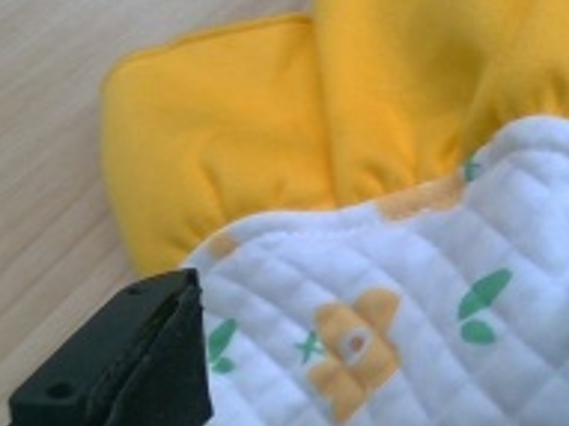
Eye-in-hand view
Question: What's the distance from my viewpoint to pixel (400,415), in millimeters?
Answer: roughly 114 millimeters

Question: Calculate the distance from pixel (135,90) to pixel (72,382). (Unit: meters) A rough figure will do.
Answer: roughly 0.13 meters

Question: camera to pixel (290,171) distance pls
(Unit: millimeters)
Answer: roughly 167 millimeters

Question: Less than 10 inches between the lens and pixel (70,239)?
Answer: yes

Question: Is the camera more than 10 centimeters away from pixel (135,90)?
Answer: yes

